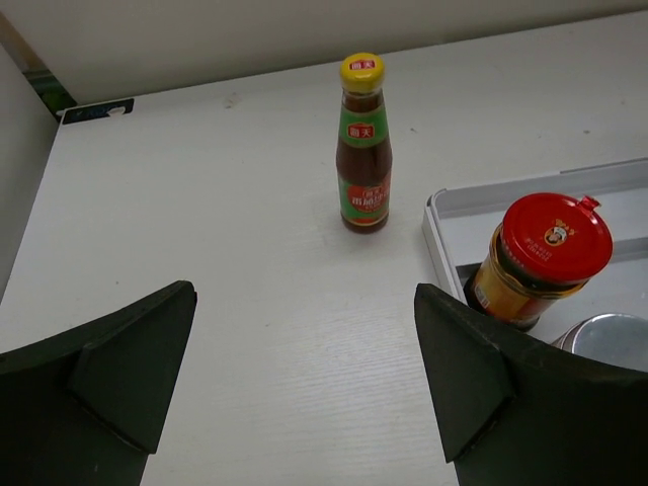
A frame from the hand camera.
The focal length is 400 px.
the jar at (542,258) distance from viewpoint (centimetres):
24
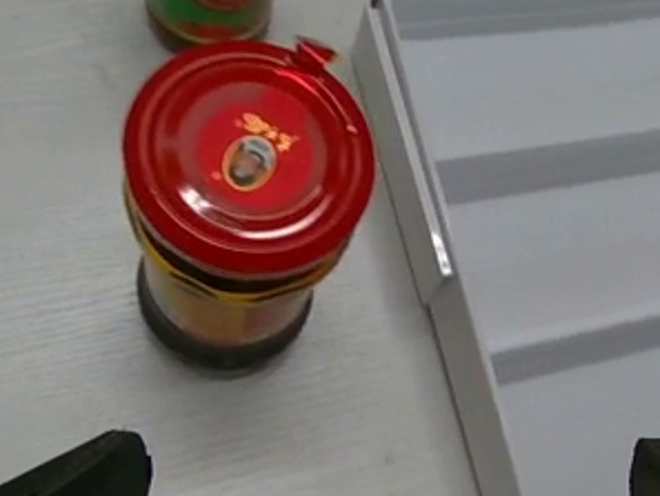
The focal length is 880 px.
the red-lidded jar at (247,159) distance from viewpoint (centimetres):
23
